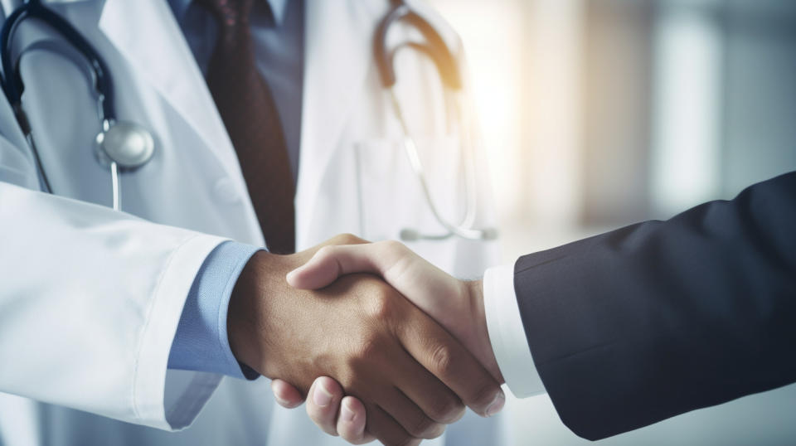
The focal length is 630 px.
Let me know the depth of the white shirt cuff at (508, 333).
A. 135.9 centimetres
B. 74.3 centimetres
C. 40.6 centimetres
C.
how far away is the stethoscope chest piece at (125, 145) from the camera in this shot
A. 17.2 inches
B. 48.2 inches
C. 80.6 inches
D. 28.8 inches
A.
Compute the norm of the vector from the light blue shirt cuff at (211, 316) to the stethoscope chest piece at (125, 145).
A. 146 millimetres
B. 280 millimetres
A.
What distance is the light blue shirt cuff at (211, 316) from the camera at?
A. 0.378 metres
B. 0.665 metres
A.
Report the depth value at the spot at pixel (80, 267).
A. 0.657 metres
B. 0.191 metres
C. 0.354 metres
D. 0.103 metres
C.
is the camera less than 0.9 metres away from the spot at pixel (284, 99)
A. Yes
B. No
A.
